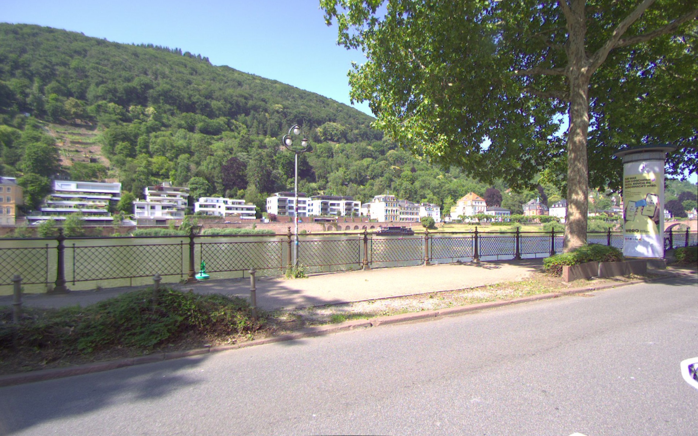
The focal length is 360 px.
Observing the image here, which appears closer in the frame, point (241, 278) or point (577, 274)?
point (241, 278)

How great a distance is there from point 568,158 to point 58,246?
13661 millimetres

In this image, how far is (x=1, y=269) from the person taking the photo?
6974 mm

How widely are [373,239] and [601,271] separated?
6683 mm

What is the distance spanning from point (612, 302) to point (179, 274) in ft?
31.3

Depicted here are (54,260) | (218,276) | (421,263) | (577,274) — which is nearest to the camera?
(54,260)

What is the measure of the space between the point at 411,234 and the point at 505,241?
5.00 m

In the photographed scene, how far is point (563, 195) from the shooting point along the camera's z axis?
11477 mm

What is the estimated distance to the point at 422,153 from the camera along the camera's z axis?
10.5m

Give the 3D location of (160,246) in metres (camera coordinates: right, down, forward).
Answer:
(-4.47, 0.57, 8.36)

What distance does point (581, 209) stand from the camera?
11.2 meters

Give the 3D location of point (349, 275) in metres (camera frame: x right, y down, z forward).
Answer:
(-0.06, 1.40, 9.44)

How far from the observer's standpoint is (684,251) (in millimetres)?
13960

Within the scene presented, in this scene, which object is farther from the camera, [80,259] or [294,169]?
[294,169]

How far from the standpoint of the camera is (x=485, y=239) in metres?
13.9

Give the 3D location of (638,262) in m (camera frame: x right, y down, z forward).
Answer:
(9.33, 1.31, 11.62)

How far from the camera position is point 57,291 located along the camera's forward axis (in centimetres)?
725

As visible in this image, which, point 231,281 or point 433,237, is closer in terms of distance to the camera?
point 231,281

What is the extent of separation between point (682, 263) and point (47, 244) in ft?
65.2

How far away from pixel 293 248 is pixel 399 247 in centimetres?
393

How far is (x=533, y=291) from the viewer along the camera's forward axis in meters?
8.14

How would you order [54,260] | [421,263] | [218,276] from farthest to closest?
[421,263] > [218,276] > [54,260]

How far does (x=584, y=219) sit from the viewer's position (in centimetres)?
1141
